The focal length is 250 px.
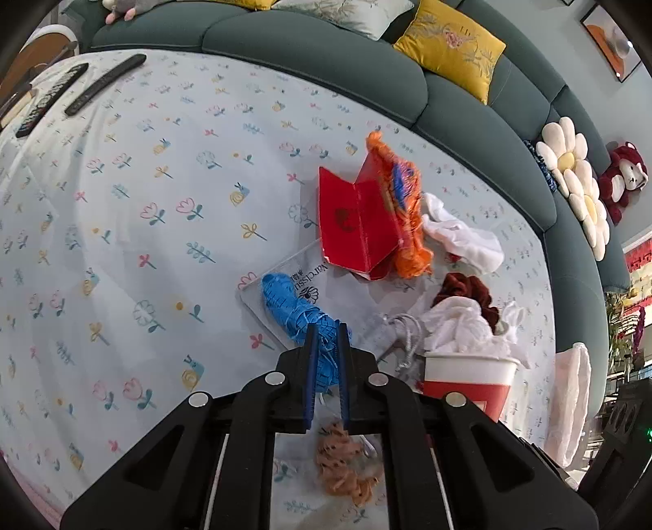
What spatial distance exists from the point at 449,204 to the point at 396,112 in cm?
46.8

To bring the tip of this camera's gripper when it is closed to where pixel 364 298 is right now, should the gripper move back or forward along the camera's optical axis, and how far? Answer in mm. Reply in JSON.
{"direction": "forward", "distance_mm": 57}

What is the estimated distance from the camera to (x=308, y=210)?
0.202m

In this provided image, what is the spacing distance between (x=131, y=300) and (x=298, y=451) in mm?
150

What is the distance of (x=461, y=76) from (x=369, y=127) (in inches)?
32.49

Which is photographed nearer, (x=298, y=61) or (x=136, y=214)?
(x=136, y=214)

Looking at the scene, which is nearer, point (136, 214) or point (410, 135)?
point (136, 214)

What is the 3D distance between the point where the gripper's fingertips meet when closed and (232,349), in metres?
0.064

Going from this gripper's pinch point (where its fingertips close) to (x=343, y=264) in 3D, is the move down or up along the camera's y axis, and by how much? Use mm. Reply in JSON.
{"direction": "up", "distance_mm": 35}

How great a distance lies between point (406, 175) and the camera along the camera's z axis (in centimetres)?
18.7

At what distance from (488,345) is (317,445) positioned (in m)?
0.136

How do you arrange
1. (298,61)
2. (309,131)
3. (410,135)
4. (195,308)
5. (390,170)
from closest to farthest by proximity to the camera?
(195,308) < (390,170) < (309,131) < (410,135) < (298,61)

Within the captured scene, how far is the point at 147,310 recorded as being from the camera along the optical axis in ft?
0.433

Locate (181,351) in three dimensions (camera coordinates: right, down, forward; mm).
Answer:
(-91, 54, 132)

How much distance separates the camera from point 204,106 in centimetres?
20.9

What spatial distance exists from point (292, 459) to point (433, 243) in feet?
0.744

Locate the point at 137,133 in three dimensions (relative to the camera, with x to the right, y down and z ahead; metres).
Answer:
(-0.189, -0.132, 0.171)

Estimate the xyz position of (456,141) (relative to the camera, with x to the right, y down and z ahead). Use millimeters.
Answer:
(376, -359, 597)

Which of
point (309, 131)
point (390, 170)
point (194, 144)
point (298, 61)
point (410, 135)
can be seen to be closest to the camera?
point (390, 170)

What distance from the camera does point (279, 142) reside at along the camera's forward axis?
22.1 cm

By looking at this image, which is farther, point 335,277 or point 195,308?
point 335,277

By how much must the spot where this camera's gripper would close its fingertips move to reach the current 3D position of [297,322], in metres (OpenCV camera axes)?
(-0.017, -0.002, 0.008)

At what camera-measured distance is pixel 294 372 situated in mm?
82

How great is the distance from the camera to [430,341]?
0.161 metres

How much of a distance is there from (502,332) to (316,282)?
16.7 cm

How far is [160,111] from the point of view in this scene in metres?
0.188

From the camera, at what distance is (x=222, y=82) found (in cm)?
23.1
